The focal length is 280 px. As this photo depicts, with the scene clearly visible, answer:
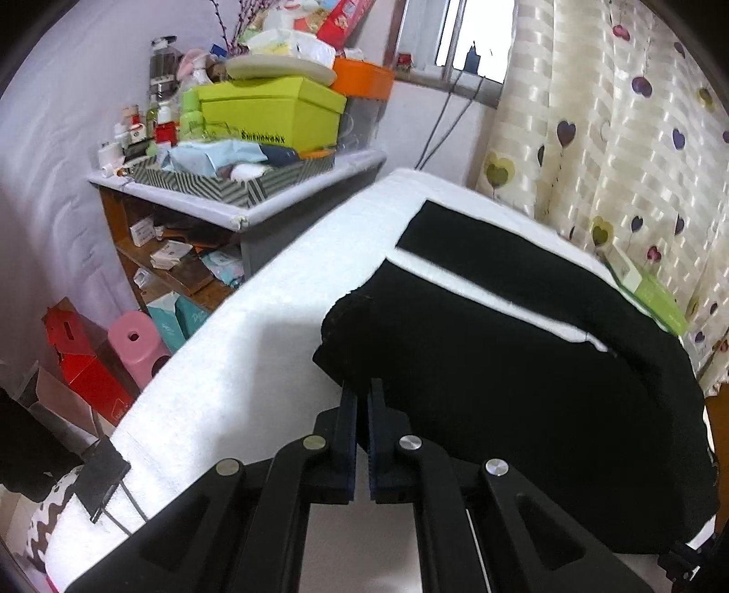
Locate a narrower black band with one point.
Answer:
[501, 255]

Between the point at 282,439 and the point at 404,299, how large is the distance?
122 mm

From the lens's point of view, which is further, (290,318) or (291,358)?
(290,318)

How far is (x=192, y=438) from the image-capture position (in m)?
0.114

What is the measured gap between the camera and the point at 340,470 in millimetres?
68

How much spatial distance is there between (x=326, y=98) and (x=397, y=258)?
1.061ft

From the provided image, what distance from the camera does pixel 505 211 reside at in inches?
16.84

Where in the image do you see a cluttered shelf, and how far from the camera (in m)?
[237,182], 0.274 m

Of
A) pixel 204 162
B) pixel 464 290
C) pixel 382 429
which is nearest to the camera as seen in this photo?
pixel 382 429

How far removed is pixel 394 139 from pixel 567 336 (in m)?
0.600

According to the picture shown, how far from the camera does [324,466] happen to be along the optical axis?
0.069 metres

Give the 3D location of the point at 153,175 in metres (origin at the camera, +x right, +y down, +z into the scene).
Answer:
(-0.339, -0.225, 0.325)

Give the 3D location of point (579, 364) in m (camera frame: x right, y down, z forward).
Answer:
(0.180, 0.042, 0.176)

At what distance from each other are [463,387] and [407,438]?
8.6cm

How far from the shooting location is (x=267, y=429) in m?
0.127

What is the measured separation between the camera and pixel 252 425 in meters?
0.127

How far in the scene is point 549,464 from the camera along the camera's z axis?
0.118 m

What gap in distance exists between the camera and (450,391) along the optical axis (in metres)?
0.146

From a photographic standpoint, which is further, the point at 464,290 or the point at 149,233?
the point at 149,233

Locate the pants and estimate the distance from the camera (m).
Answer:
(501, 365), 0.164 m
